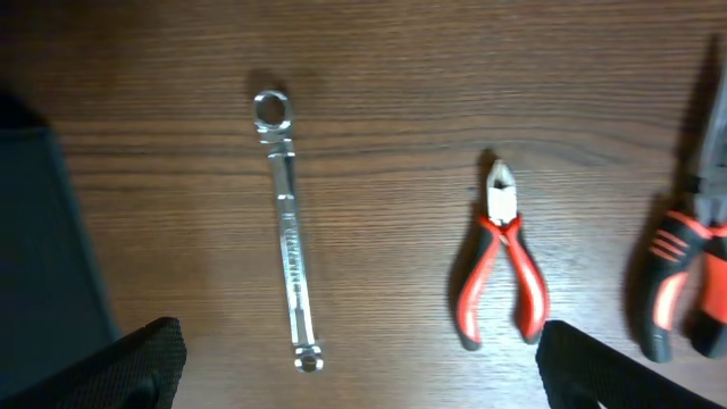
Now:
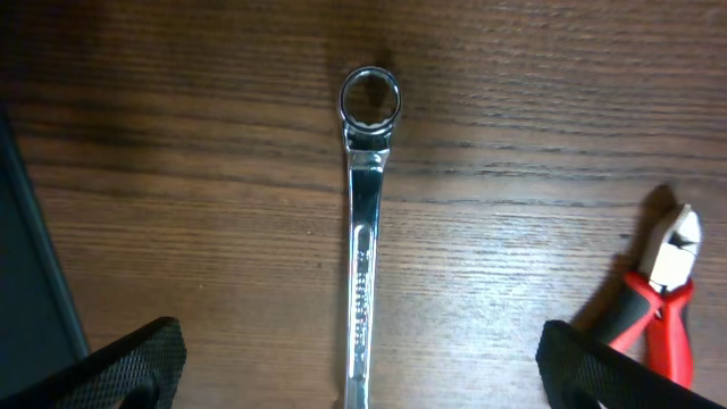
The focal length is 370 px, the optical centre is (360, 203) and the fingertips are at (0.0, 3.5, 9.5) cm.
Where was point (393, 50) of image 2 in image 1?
[287, 80]
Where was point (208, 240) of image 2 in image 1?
[187, 217]
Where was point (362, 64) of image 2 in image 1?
[269, 90]
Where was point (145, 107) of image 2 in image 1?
[142, 130]
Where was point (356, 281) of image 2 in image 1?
[286, 240]
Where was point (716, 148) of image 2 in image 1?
[512, 121]
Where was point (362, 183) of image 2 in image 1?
[276, 167]
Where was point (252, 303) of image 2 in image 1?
[221, 263]
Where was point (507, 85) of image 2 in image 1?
[363, 93]
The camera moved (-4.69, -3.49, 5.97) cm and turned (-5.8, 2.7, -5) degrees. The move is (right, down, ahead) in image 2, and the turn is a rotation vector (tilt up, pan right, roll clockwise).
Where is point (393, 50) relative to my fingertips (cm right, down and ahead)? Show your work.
In image 1: (287, 80)
Lens distortion: small
Without the rotation = (287, 80) rotated by (5.8, -2.7, 5) degrees = (279, 28)
Parallax in x = 279 - 393 = -114 px
Pixels from centre = 279 - 360 = -81 px
Depth = (focal length * move right - pixels from centre * move ahead) / parallax = (370 * (-4.69) - (-81) * 5.97) / (-114) = (-1735.3 - (-483.57)) / (-114) = -1251.73 / (-114) = 11.0 cm
Right of the camera = (x - centre x) * depth / focal length = (393 - 360) * 11.0 / 370 = 1.0 cm
Down from the camera = (y - centre y) * depth / focal length = (50 - 203) * 11.0 / 370 = -4.5 cm
Offset = (right, down, depth) - fingertips = (1.0, -4.5, 11.0) - (0.0, 3.5, 9.5) = (1.0, -8.0, 1.5) cm
Would closing now pinch that exact spot? no
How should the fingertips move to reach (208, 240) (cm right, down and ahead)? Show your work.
In image 1: (187, 217)
Lens distortion: small
Without the rotation = (187, 217) rotated by (5.8, -2.7, 5) degrees = (166, 163)
Parallax in y = 163 - 240 = -77 px
Pixels from centre = 163 - 203 = -40 px
Depth = (focal length * move down - pixels from centre * move ahead) / parallax = (370 * (-3.49) - (-40) * 5.97) / (-77) = (-1291.3 - (-238.8)) / (-77) = -1052.5 / (-77) = 13.7 cm
Right of the camera = (x - centre x) * depth / focal length = (208 - 360) * 13.7 / 370 = -5.6 cm
Down from the camera = (y - centre y) * depth / focal length = (240 - 203) * 13.7 / 370 = 1.4 cm
Offset = (right, down, depth) - fingertips = (-5.6, 1.4, 13.7) - (0.0, 3.5, 9.5) = (-5.6, -2.1, 4.2) cm
Would closing now pinch that exact spot? no
